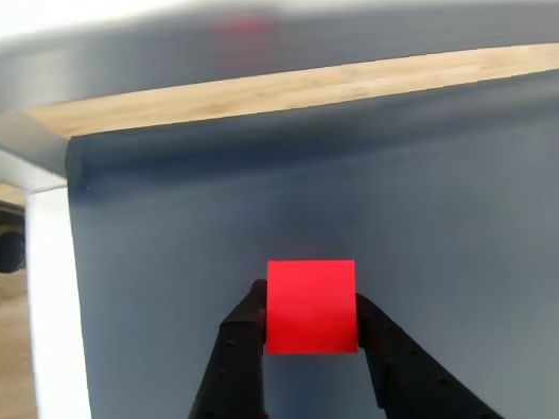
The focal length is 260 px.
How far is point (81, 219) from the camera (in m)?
0.145
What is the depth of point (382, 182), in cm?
16.8
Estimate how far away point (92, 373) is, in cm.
13.2
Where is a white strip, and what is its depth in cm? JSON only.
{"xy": [59, 326], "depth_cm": 13.5}
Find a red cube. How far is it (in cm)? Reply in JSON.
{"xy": [312, 307], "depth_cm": 11.2}
